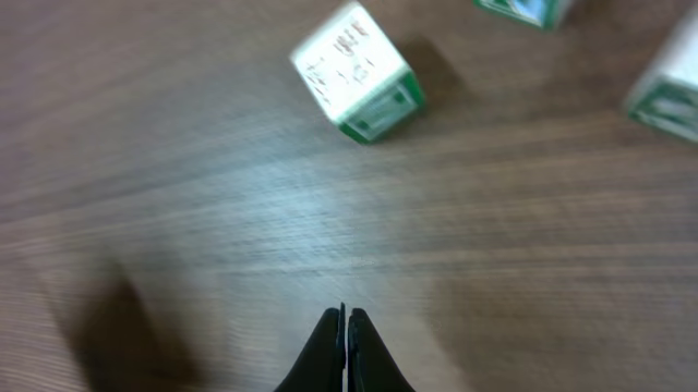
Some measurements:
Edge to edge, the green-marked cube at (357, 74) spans 0.03 m.
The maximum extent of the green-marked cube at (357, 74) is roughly 0.04 m.
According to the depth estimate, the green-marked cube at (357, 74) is 0.11 m from the camera.
